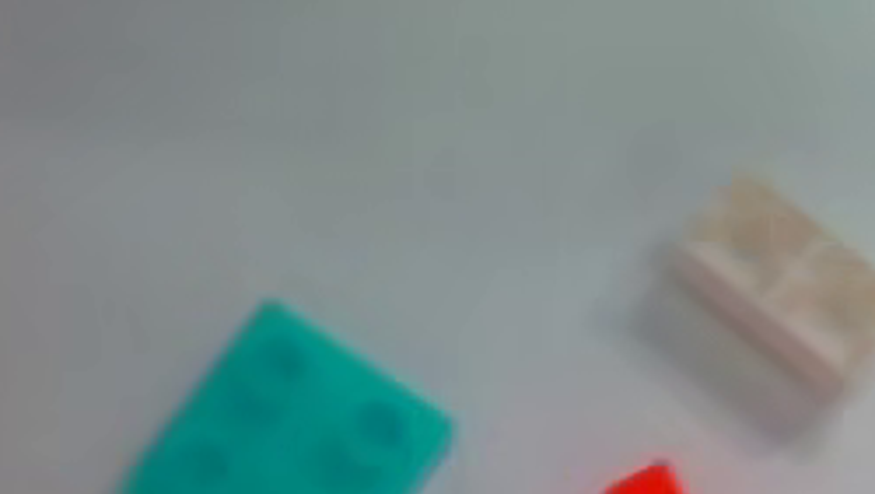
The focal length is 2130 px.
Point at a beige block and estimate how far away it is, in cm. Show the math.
Pixel: (785, 289)
Edges: (745, 338), (830, 231)
Apparent span = √((830 − 745)² + (338 − 231)²) = 137 px
Physical span ≈ 1.9 cm
Distance = focal length × physical span ÷ apparent span = 2130 × 1.9 ÷ 137 = 29.5 cm
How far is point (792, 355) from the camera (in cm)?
28.6
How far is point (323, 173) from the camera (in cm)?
30.0
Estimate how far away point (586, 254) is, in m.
0.297
